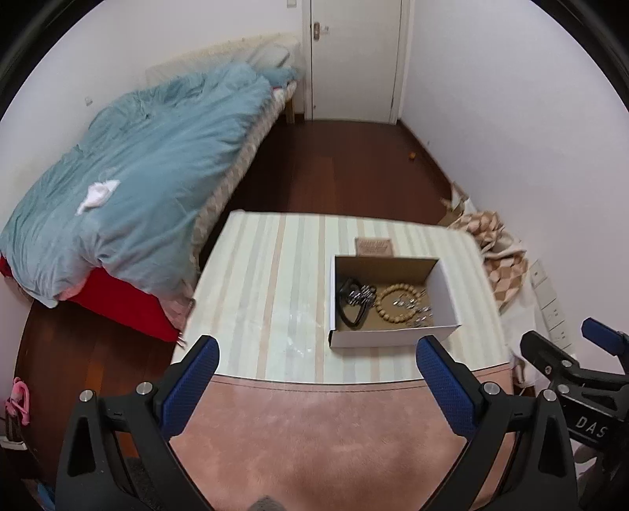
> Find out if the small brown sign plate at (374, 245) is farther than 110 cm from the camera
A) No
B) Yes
A)
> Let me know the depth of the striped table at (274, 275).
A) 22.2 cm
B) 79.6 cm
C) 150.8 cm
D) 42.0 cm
D)
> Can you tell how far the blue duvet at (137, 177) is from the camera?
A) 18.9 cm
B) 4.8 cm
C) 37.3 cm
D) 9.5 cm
C)
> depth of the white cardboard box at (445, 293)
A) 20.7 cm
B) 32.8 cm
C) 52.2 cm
B)
